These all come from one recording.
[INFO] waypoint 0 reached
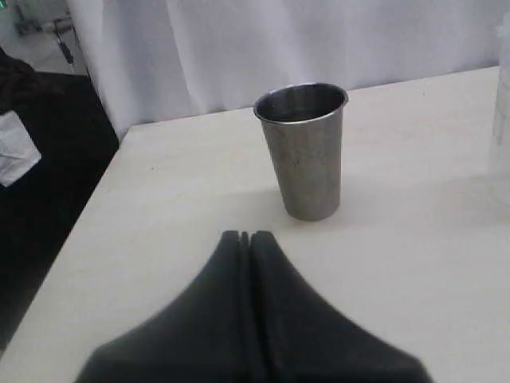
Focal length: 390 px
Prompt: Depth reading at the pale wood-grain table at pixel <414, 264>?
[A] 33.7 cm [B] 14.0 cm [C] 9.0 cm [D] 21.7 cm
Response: A

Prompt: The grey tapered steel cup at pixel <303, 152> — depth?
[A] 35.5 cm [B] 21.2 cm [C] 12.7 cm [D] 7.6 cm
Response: A

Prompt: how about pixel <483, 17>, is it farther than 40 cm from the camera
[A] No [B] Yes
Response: B

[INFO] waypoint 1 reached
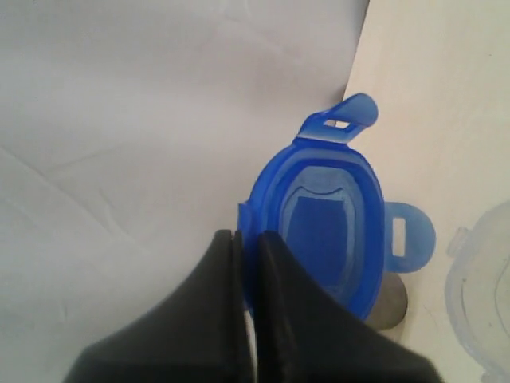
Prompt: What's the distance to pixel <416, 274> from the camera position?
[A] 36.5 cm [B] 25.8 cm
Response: A

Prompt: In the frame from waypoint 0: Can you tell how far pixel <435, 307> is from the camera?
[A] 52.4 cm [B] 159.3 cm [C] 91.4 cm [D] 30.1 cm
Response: D

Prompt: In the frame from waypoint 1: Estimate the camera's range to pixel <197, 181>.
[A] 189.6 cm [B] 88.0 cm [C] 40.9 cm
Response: C

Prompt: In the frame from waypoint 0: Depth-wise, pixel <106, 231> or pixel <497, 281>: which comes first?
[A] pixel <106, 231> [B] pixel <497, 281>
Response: B

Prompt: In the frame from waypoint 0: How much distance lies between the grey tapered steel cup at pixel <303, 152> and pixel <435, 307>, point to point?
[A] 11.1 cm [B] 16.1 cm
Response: B

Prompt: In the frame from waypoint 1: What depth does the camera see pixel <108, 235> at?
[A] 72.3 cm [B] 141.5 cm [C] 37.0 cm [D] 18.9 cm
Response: C

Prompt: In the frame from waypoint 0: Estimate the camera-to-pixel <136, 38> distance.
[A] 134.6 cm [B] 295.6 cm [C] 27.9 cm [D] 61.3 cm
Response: D

